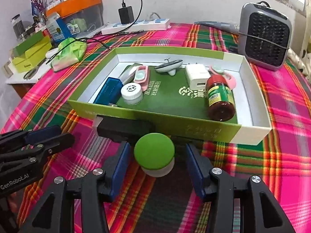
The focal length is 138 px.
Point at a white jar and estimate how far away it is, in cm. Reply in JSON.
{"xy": [132, 93], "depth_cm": 16.9}
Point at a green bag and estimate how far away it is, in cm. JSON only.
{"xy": [70, 54], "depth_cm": 28.3}
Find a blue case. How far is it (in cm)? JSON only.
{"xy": [109, 91], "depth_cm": 17.4}
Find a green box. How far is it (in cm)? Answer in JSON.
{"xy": [201, 131], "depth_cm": 12.7}
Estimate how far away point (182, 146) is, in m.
0.138
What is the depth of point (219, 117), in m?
0.140
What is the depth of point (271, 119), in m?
0.140
